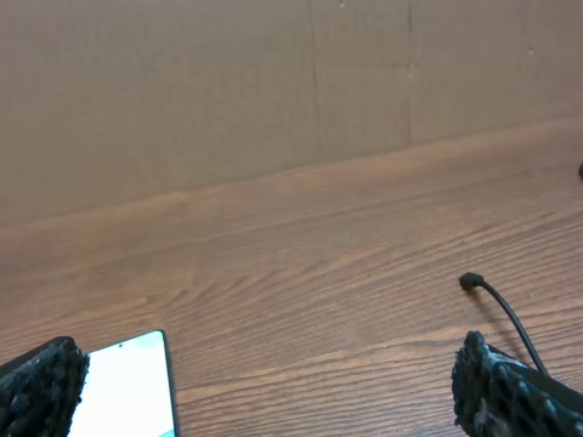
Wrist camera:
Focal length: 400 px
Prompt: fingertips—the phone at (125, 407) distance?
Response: 23.2 cm.

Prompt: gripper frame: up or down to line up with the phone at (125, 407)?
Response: Down.

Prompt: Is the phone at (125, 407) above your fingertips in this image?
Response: No.

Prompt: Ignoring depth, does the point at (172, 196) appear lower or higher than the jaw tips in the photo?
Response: Higher.

